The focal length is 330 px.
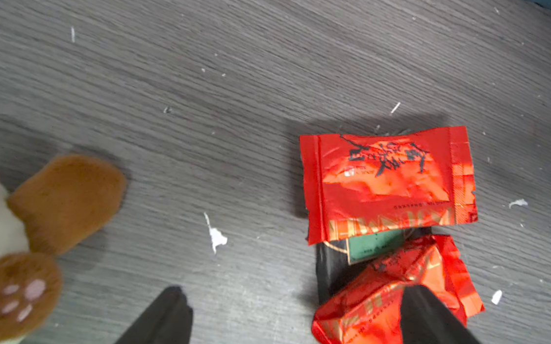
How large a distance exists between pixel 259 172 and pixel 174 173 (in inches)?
1.74

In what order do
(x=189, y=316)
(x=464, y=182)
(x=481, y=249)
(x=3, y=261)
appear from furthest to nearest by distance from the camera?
(x=481, y=249)
(x=464, y=182)
(x=3, y=261)
(x=189, y=316)

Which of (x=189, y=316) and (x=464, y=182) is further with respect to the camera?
(x=464, y=182)

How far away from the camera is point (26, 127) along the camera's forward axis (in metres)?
0.159

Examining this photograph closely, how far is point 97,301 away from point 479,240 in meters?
0.225

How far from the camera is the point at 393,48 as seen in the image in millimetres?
197

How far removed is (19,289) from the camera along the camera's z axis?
13.2 centimetres

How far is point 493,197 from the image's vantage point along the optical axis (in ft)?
0.721

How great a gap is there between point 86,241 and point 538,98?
11.67 inches

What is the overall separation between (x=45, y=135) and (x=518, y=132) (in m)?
0.286

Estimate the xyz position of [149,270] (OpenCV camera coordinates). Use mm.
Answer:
(-63, 45, 176)

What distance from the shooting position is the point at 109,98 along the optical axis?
165 millimetres

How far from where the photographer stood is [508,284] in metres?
0.226

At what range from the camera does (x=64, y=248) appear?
0.153m

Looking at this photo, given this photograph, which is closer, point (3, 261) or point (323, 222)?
point (3, 261)

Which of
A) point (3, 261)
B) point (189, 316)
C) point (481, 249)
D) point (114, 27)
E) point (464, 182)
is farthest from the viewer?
point (481, 249)

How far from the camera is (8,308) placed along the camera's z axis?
0.130m

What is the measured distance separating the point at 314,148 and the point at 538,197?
0.572 feet

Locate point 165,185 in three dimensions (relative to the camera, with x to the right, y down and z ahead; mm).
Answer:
(-56, 5, 175)

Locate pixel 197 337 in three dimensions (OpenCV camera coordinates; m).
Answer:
(-0.039, 0.078, 0.184)

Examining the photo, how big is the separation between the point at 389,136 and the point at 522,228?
11.7cm

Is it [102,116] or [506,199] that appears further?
[506,199]

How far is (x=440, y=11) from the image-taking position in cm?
20.3
